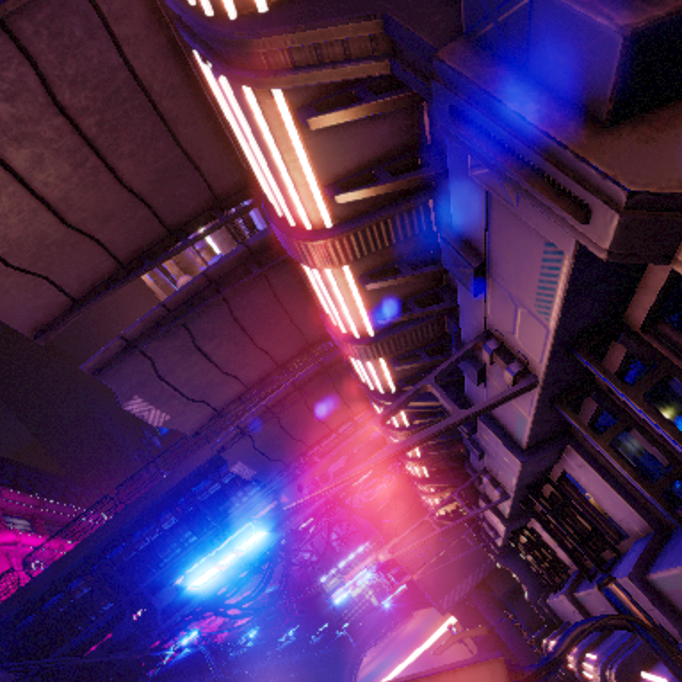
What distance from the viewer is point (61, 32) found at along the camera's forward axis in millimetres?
6028

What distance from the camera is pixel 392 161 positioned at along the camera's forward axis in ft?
13.0

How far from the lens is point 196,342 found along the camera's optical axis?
10.7 m

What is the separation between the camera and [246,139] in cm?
378

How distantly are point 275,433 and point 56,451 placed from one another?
72.6 m

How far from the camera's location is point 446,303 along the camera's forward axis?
5.44 m

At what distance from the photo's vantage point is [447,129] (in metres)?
2.64

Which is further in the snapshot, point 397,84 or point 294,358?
point 294,358

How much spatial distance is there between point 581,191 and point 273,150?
7.04 feet

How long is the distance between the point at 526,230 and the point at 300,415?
1263cm

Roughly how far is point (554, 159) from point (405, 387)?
16.9ft

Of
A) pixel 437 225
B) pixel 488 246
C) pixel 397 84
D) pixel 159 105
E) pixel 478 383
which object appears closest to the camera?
pixel 397 84

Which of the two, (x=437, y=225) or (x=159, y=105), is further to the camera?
(x=159, y=105)

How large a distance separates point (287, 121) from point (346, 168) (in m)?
0.60

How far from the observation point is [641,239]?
205 cm

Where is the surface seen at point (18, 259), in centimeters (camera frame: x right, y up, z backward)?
(-413, 103, -744)

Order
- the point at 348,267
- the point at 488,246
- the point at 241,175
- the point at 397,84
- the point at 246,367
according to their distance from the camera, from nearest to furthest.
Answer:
the point at 397,84
the point at 488,246
the point at 348,267
the point at 241,175
the point at 246,367

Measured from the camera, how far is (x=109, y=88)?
6664mm

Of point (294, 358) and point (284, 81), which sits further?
point (294, 358)

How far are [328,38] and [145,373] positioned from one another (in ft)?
28.2

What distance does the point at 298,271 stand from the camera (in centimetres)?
1081

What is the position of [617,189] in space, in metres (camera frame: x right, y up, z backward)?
(0.93, 0.50, -1.93)

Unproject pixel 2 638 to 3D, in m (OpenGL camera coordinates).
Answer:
(-15.61, -13.78, -25.97)
